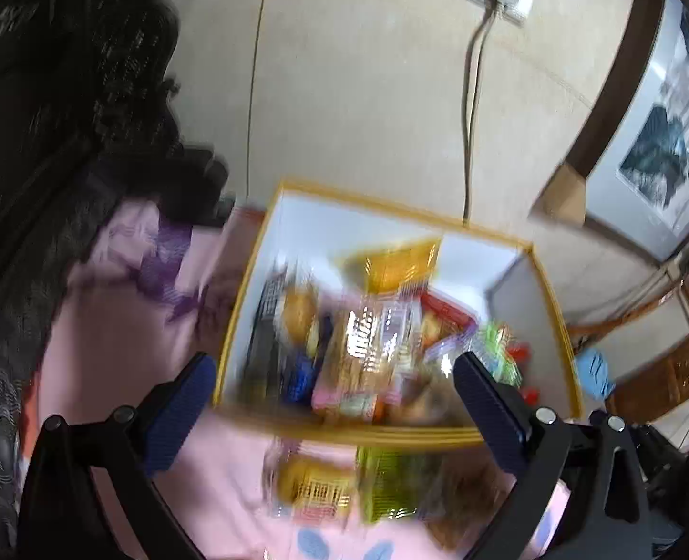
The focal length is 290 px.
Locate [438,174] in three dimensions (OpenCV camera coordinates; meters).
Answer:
(0.140, -0.154, 0.397)

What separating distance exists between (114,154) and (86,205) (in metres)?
0.07

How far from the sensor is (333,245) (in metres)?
0.35

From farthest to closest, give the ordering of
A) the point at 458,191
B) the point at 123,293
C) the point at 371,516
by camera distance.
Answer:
the point at 458,191, the point at 123,293, the point at 371,516

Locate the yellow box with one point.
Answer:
(257, 272)

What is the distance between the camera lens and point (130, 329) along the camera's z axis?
0.872 ft

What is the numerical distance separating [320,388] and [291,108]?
323 millimetres

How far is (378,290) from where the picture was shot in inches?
12.86

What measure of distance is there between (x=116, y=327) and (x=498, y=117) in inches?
21.68

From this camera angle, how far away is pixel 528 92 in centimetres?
27.4

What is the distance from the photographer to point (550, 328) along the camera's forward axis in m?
0.27

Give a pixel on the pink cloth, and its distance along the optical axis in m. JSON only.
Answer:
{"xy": [114, 328], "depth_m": 0.258}

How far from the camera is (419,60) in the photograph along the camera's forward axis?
0.870 feet

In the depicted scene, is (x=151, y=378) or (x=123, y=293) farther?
(x=123, y=293)

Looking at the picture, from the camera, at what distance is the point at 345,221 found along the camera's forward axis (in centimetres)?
32.0

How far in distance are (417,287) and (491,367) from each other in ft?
0.43

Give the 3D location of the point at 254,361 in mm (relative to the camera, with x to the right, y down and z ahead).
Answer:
(-84, 77, 260)

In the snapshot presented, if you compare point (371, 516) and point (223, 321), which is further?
point (223, 321)

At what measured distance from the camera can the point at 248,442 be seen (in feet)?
0.78
